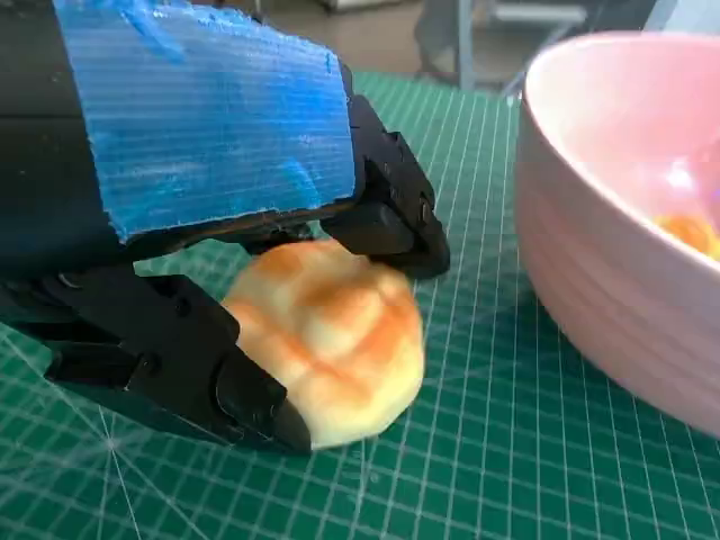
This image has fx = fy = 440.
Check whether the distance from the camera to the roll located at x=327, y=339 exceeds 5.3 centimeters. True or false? True.
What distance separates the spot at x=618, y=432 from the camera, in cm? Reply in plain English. 16.3 centimeters, roughly.
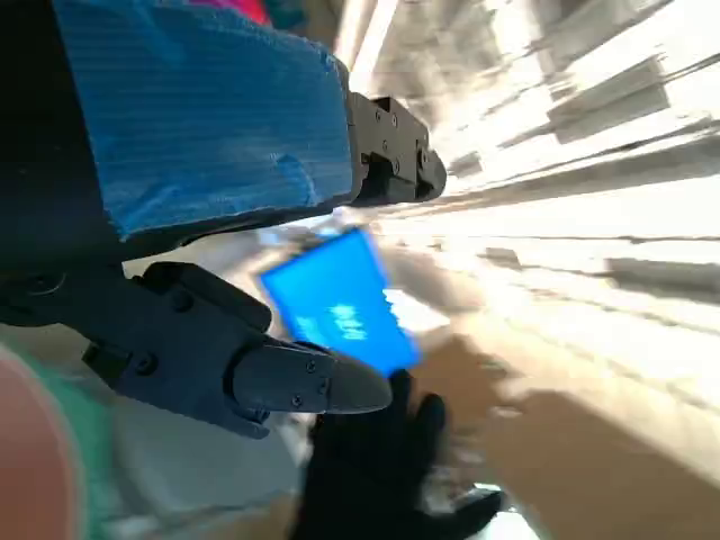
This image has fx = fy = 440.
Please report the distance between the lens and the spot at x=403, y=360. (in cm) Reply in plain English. Roughly 167.6 centimeters from the viewpoint.
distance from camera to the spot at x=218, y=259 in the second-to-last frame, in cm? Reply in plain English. Roughly 21.2 centimeters.
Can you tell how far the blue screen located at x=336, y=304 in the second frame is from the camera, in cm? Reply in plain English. It's 151.0 centimeters away.
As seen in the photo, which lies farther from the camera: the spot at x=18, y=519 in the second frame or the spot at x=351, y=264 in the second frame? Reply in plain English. My answer is the spot at x=351, y=264 in the second frame.
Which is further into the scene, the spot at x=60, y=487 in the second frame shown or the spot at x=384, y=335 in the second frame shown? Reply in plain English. Looks like the spot at x=384, y=335 in the second frame shown.
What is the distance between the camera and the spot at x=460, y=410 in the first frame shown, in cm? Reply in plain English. 16.6 centimeters.
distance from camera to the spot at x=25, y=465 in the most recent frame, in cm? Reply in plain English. Close to 29.8 centimeters.
